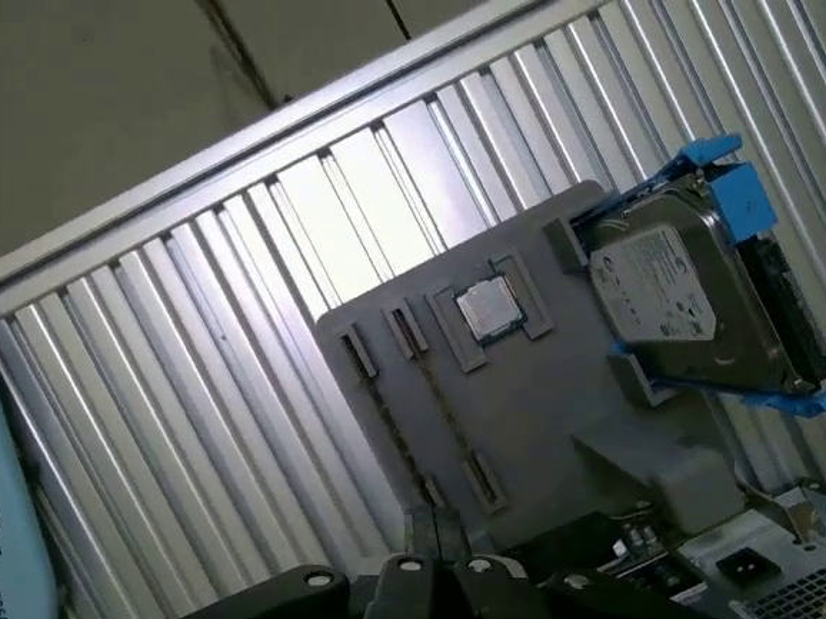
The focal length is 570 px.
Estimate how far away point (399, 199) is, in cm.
37.1
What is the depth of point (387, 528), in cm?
37.9
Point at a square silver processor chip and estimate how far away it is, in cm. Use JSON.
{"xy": [488, 306], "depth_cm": 35.4}
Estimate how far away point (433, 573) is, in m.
0.109
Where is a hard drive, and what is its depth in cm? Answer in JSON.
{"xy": [708, 310], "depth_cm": 25.0}
